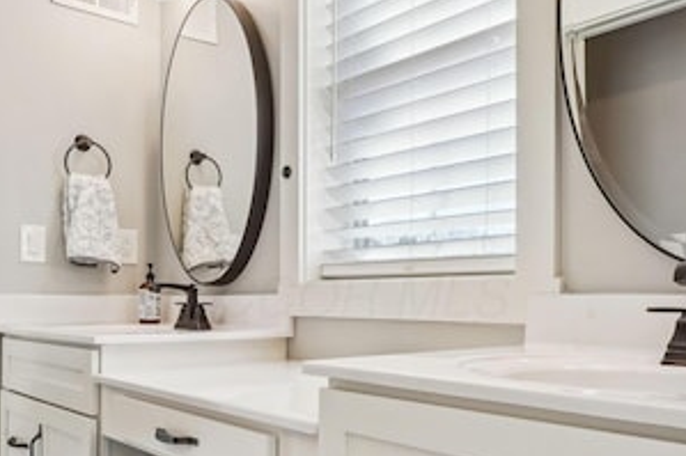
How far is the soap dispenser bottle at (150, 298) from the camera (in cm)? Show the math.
Endpoints: (148, 264), (150, 324)
Physical size ≈ 20.3 cm
Size in pixels = sqrt((150 - 148)^2 + (324 - 264)^2) = 60 px
Focal length ≈ 730 px
Distance = focal length * physical size / size in pixels = 730 * 20.3 / 60 = 247.0 cm
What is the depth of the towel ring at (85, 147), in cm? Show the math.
Endpoints: (63, 160), (113, 160)
Physical size ≈ 17.4 cm
Size in pixels = 113 - 63 = 50 px
Distance = focal length * physical size / size in pixels = 730 * 17.4 / 50 = 254.0 cm
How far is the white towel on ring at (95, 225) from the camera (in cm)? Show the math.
Endpoints: (88, 173), (92, 265)
Physical size ≈ 31.3 cm
Size in pixels = sqrt((92 - 88)^2 + (265 - 173)^2) = 92 px
Distance = focal length * physical size / size in pixels = 730 * 31.3 / 92 = 248.4 cm
